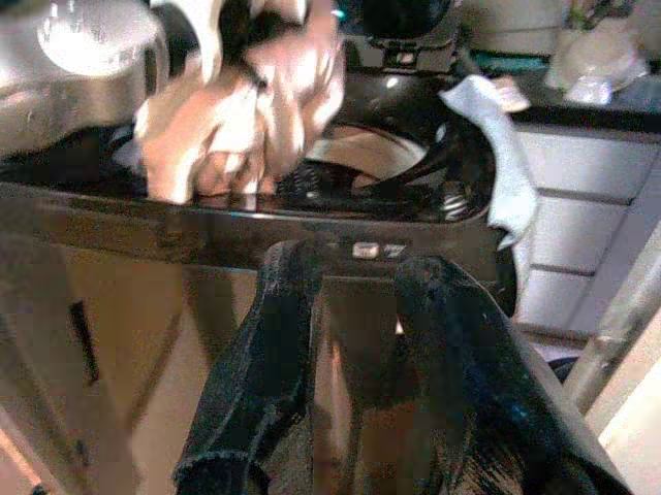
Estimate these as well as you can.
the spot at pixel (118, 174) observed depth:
37.2 cm.
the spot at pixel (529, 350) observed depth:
6.4 cm.
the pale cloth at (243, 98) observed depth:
29.8 cm.
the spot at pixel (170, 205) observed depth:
32.7 cm.
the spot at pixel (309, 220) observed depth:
31.6 cm.
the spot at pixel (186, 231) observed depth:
33.4 cm.
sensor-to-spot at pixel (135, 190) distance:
34.5 cm.
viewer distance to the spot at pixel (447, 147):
45.6 cm.
